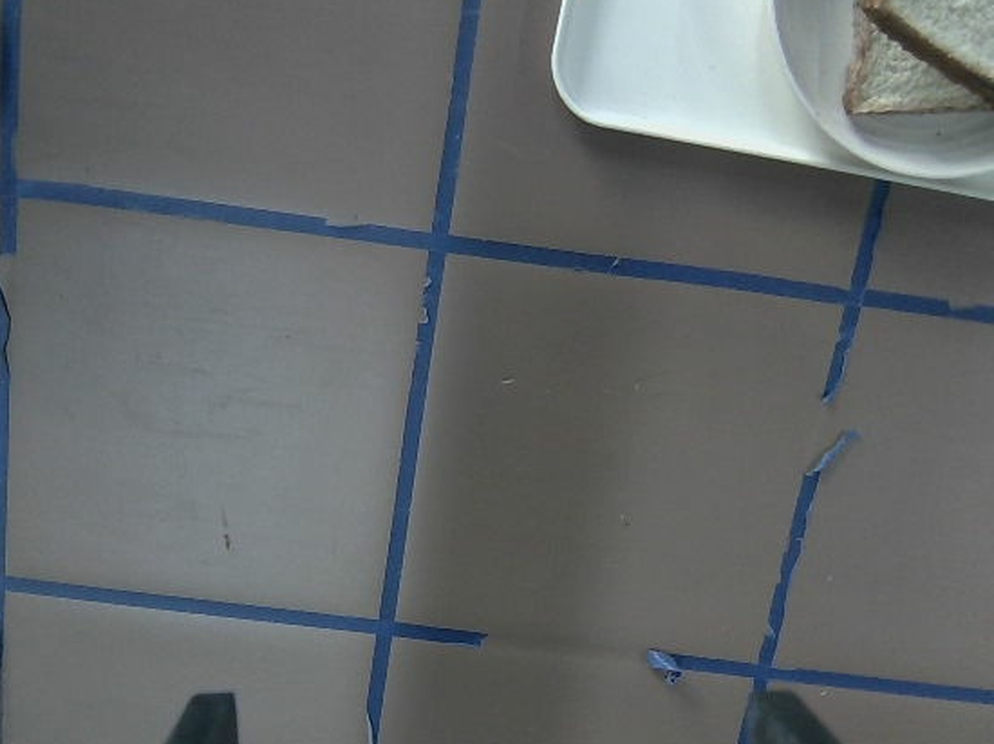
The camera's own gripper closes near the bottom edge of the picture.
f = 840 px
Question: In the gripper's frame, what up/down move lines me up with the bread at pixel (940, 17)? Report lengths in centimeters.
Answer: 22.3 centimeters up

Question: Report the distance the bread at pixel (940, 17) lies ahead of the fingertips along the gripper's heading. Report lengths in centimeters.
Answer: 26.6 centimeters

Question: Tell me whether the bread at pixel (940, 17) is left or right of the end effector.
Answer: right

